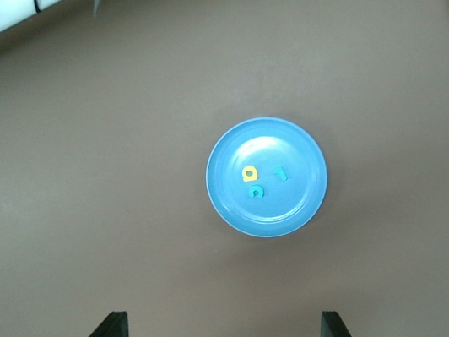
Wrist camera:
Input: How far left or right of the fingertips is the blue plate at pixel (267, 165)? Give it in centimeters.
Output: Around 4.4 cm to the right.
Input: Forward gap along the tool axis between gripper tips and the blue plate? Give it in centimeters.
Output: The blue plate: 39.0 cm.
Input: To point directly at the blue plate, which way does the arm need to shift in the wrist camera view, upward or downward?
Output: Up, in the camera frame.
